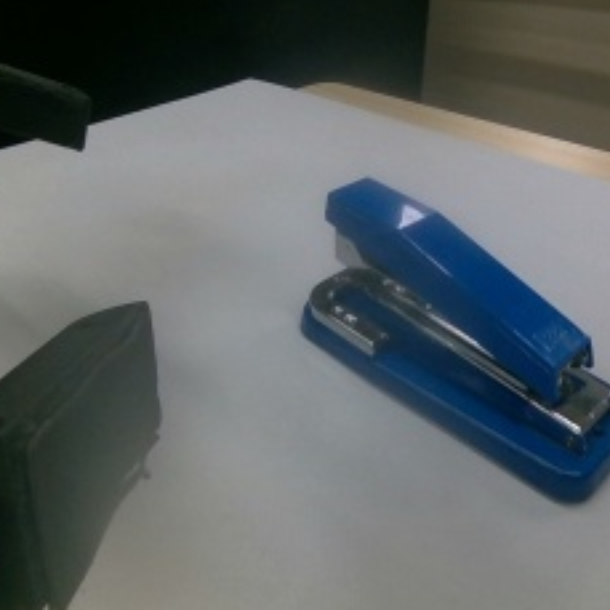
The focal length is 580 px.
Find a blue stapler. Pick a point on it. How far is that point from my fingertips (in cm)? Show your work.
Where the fingertips would meet: pixel (401, 334), depth ≈ 11.2 cm
Blue stapler: pixel (424, 315), depth ≈ 21.5 cm
Forward = object depth - fingertip depth = 21.5 - 11.2 = 10.3 cm
Right of the fingertips ≈ 1.7 cm
Down from the fingertips ≈ 0.1 cm
Total distance = sqrt(forward^2 + right^2 + down^2) = sqrt(10.3^2 + 1.7^2 + 0.1^2) = 10.4 cm
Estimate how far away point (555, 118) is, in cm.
147.1
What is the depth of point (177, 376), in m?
0.23
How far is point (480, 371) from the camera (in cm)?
19.9
